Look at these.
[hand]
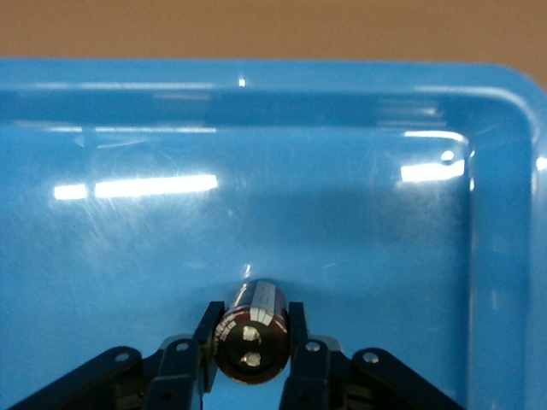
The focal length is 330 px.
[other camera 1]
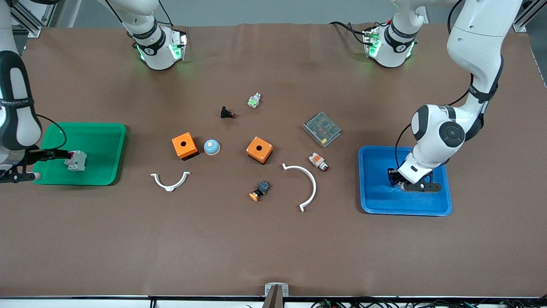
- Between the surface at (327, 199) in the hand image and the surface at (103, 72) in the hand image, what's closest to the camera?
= surface at (103, 72) in the hand image
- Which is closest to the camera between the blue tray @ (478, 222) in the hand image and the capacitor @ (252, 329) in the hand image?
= capacitor
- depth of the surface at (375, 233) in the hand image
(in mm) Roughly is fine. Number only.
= 180
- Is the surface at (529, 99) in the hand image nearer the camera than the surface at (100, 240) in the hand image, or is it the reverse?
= surface at (529, 99) in the hand image
